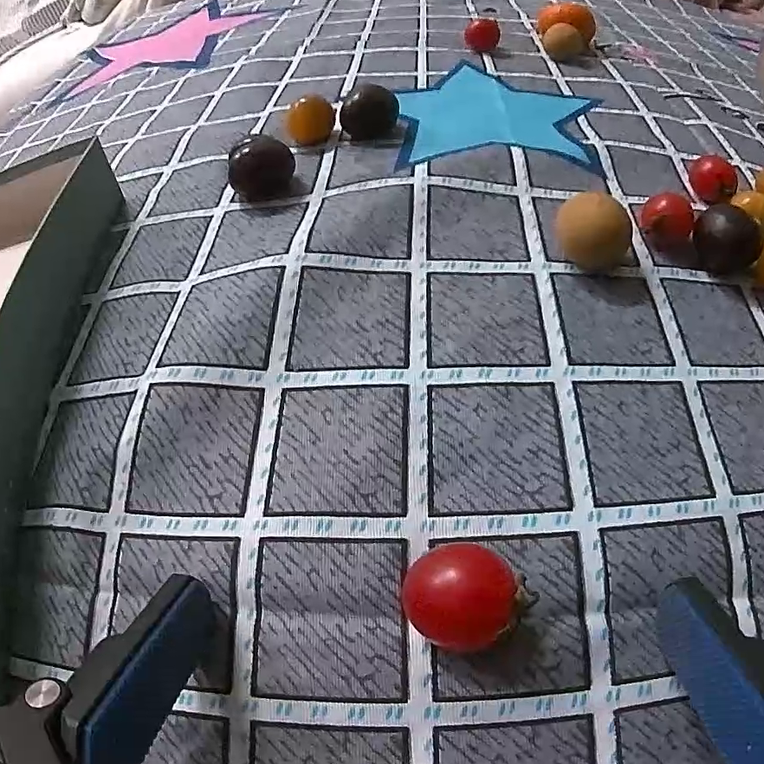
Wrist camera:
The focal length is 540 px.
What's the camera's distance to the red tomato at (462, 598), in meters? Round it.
0.10 m
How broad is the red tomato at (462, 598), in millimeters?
23 mm
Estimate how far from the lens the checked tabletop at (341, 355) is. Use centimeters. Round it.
15 cm
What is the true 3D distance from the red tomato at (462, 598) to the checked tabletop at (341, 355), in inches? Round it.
3 in
